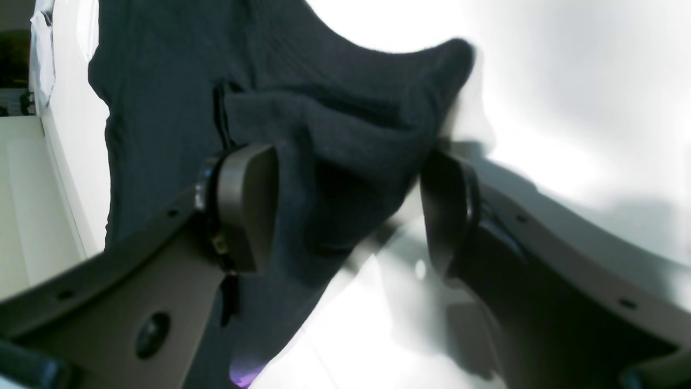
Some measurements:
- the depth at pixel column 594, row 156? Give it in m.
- 0.098 m
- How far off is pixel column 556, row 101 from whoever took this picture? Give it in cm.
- 10.2 cm
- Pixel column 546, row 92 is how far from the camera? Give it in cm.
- 10.4 cm
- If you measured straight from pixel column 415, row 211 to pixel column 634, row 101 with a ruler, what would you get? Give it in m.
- 0.076 m
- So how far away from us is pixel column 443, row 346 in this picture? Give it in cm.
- 13.3 cm
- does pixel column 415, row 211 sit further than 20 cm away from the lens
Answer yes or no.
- No
